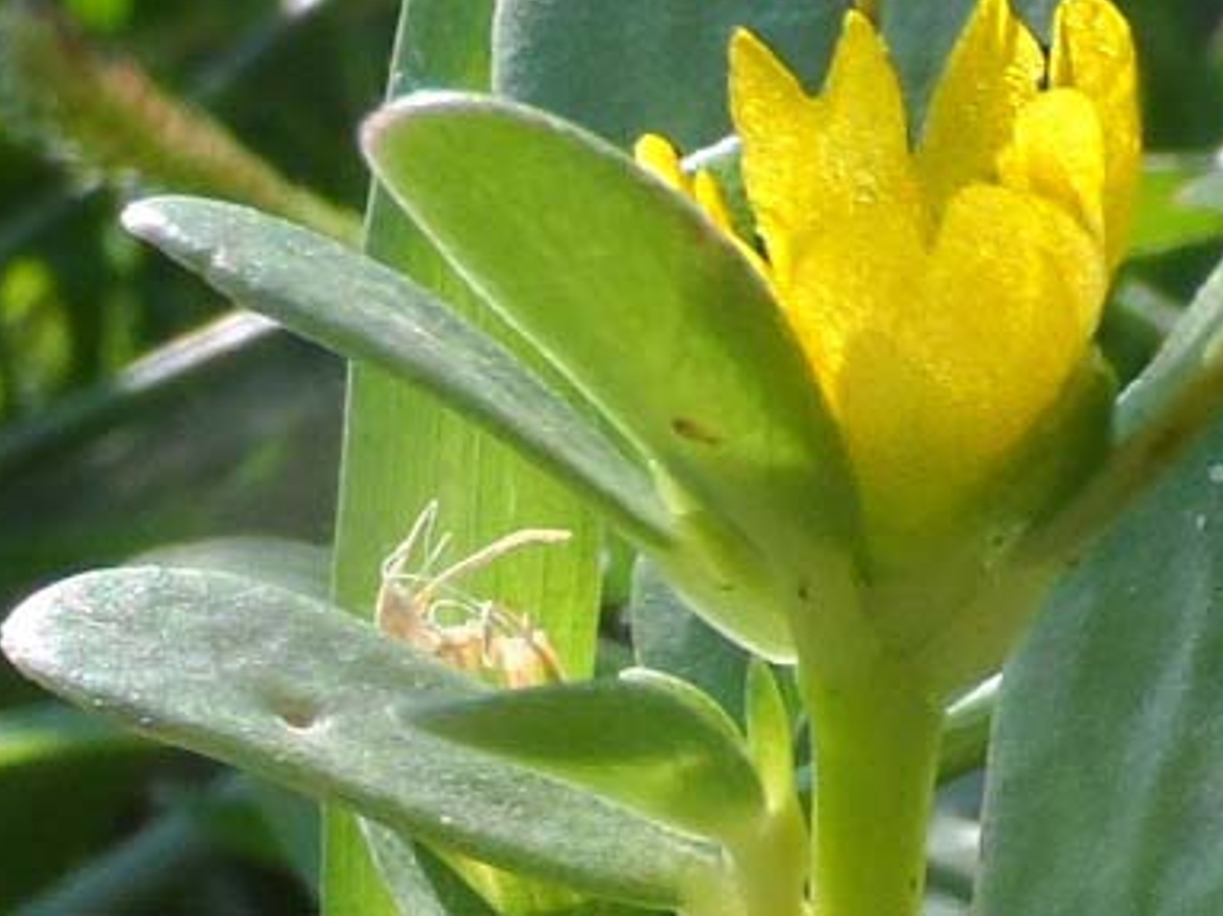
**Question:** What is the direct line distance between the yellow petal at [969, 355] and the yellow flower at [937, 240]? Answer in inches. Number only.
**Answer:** 0.1

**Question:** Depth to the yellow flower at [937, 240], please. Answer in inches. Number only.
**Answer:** 4.5

